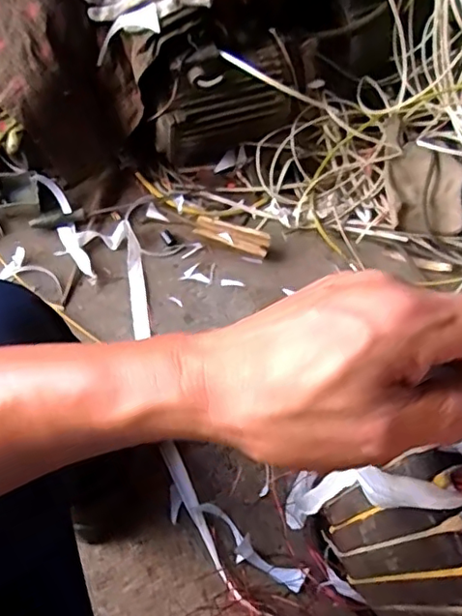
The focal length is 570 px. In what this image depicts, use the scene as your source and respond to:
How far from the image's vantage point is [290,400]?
209 millimetres

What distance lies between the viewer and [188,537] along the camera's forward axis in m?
0.801

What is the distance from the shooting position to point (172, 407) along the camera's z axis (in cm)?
21.6

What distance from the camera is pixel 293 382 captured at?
0.210m

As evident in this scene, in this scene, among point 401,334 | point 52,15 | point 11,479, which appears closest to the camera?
point 401,334

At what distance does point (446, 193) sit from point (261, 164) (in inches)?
12.36

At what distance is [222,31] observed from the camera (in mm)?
925

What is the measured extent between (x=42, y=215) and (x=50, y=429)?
0.848 m

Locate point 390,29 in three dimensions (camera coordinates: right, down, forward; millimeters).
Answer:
(267, -477, 1073)

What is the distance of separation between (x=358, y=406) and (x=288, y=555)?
2.207ft

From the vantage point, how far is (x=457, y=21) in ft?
3.390

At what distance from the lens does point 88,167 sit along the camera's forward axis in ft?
3.356

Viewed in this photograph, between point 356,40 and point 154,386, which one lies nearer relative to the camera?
point 154,386

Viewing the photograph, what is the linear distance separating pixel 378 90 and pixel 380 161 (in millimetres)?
151

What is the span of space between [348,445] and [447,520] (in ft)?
0.389

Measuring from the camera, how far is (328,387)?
20.4 centimetres

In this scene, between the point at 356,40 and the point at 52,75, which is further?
the point at 356,40

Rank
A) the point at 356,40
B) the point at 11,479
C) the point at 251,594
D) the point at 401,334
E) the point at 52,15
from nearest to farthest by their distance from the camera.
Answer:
the point at 401,334
the point at 11,479
the point at 251,594
the point at 52,15
the point at 356,40

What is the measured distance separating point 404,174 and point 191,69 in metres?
0.404

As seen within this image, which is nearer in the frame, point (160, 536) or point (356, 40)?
point (160, 536)

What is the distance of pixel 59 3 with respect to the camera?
0.858 m

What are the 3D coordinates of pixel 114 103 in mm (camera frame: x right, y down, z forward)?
(-197, -331, 947)

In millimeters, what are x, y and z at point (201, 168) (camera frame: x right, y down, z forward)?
(-62, -249, 1066)
